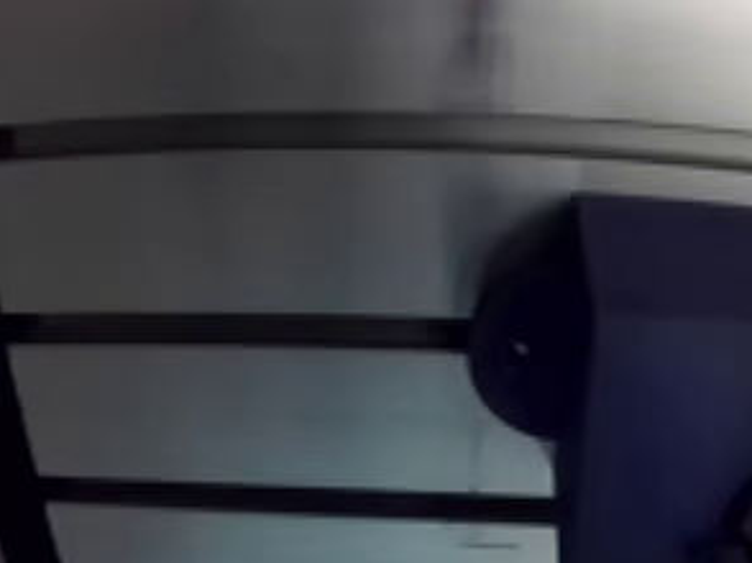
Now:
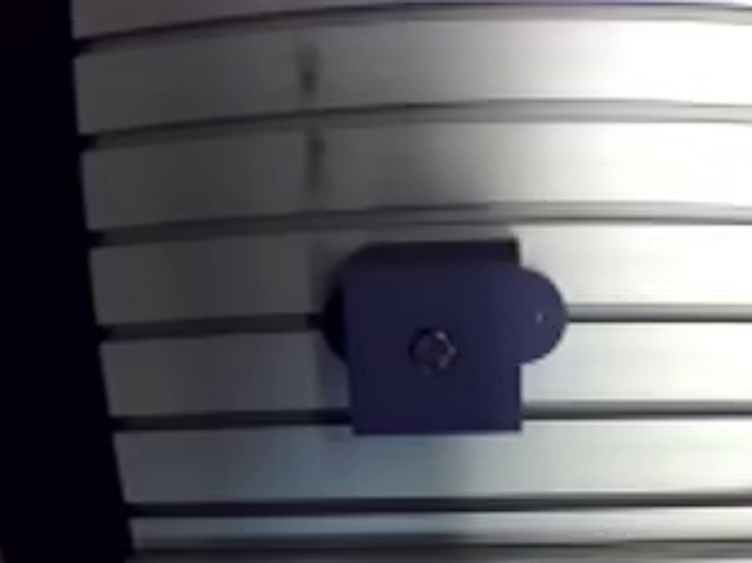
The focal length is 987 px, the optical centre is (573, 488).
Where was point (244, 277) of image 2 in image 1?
[307, 238]
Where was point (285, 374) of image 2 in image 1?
[387, 427]
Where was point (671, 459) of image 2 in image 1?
out of view
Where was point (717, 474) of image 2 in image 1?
out of view
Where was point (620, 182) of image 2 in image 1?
out of view
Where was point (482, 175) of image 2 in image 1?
out of view
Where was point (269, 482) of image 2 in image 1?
out of view
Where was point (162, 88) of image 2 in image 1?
out of view
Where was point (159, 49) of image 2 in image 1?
out of view
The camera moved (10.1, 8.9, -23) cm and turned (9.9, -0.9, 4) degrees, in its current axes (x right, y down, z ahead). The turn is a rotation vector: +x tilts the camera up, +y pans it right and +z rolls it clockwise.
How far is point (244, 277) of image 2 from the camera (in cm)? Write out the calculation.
In image 1: (307, 238)
Lens distortion: too large to triangulate
Estimated depth ≈ 46.1 cm
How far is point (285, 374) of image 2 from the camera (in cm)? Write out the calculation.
In image 1: (387, 427)
Lens distortion: too large to triangulate
Estimated depth ≈ 48.2 cm
